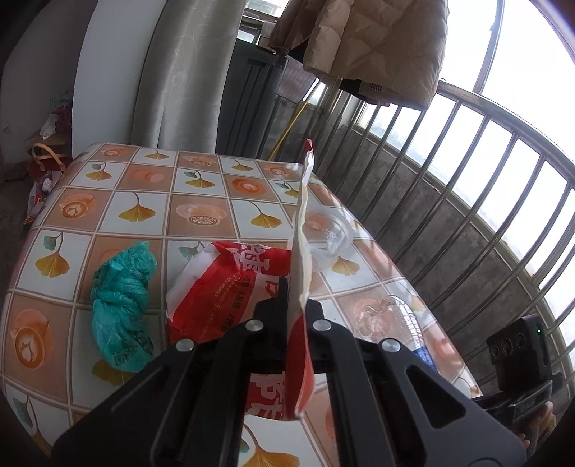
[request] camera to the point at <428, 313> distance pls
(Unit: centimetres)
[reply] 29.2
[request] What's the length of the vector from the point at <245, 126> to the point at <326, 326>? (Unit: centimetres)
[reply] 90.8
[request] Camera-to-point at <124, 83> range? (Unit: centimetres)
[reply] 46.6
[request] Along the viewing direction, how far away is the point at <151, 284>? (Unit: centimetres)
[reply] 18.6
